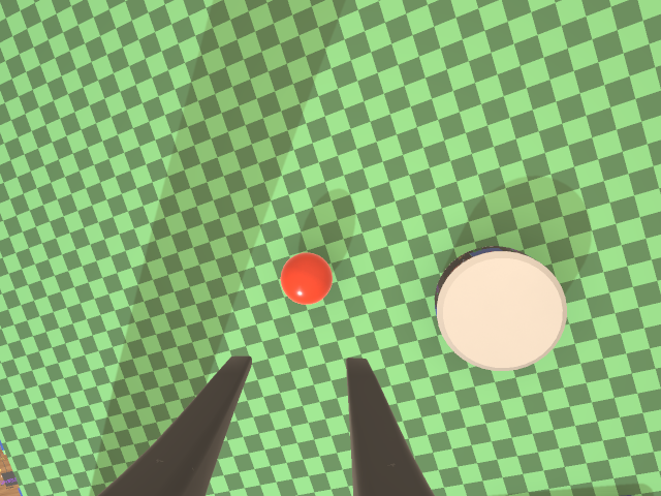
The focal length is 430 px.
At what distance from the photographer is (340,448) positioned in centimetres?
36.2

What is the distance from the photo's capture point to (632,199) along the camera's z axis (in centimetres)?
29.6

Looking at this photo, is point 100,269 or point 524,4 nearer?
point 524,4

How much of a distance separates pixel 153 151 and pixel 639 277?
38.6 centimetres

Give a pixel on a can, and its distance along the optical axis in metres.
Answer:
[500, 308], 0.288 metres

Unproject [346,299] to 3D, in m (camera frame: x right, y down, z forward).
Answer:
(0.013, 0.041, 0.343)

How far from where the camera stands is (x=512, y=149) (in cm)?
30.6

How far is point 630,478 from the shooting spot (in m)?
0.322

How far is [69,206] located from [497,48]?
0.373 metres

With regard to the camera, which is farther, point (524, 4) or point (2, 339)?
point (2, 339)

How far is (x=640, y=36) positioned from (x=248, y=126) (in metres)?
0.280

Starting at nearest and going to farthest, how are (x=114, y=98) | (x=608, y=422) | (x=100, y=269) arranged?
(x=608, y=422)
(x=114, y=98)
(x=100, y=269)

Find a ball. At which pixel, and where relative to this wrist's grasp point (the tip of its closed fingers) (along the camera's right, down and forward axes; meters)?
(306,278), offset (-0.007, -0.015, 0.169)

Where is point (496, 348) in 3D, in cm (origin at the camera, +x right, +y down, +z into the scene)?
(11.4, 6.9, 29.2)

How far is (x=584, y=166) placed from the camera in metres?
0.299

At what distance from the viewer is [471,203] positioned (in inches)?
12.43

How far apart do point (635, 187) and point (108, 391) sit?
1.527ft

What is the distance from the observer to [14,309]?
40.5 centimetres

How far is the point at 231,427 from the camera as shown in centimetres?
37.9
